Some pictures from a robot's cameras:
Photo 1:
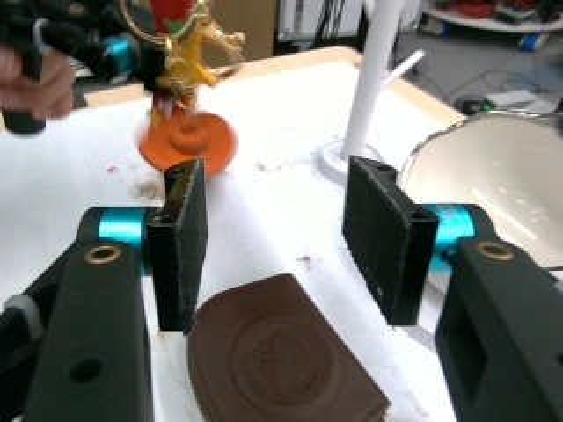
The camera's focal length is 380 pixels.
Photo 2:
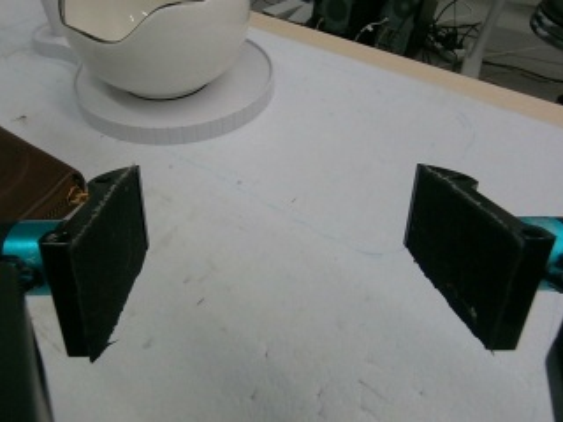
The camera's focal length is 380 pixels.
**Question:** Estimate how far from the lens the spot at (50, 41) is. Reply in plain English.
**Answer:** From the viewpoint of this photo, the spot at (50, 41) is 344 mm away.

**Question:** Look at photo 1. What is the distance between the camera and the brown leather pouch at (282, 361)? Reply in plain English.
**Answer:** The distance from the camera to the brown leather pouch at (282, 361) comes out to 209 mm.

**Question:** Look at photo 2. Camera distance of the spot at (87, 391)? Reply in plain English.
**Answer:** The z-distance from the camera to the spot at (87, 391) is 158 mm.

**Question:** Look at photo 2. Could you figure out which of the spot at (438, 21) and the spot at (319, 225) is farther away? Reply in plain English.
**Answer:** Of the spot at (438, 21) and the spot at (319, 225), the more remote from the camera is the spot at (438, 21).

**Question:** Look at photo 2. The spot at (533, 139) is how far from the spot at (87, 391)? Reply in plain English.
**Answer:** Between the spot at (87, 391) and the spot at (533, 139), the distance is 331 mm.

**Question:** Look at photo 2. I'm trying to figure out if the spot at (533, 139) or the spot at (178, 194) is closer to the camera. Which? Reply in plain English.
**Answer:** Depth-wise, of the spot at (533, 139) and the spot at (178, 194), the nearer is the spot at (178, 194).

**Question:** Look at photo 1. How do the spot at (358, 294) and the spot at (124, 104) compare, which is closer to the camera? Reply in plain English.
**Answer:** Depth-wise, of the spot at (358, 294) and the spot at (124, 104), the nearer is the spot at (358, 294).

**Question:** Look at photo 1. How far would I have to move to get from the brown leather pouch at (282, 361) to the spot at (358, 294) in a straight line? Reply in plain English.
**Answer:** The spot at (358, 294) lies at a distance from the brown leather pouch at (282, 361) of about 90 mm.

